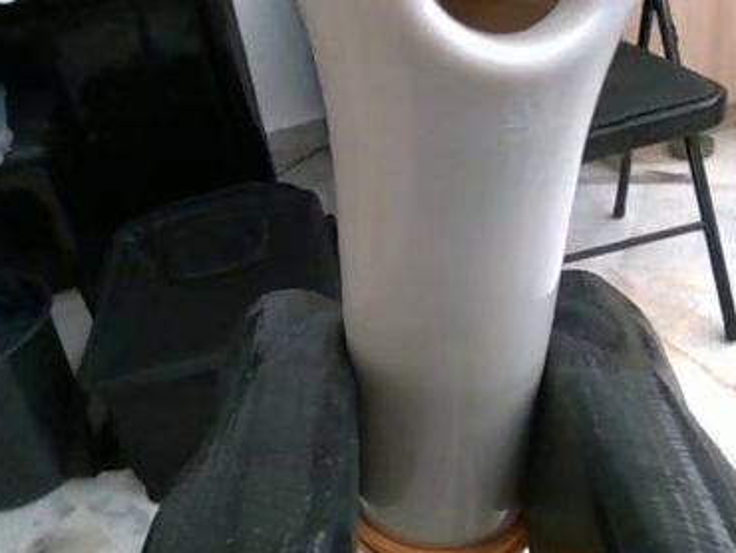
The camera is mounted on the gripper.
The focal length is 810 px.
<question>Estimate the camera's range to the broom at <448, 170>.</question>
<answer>6.4 cm</answer>
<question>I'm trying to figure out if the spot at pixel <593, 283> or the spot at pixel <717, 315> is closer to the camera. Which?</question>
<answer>the spot at pixel <593, 283></answer>
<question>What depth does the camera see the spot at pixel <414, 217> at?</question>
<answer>6.7 cm</answer>
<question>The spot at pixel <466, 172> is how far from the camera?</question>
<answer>6.4 cm</answer>
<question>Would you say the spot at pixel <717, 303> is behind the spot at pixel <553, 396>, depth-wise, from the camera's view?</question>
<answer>yes</answer>
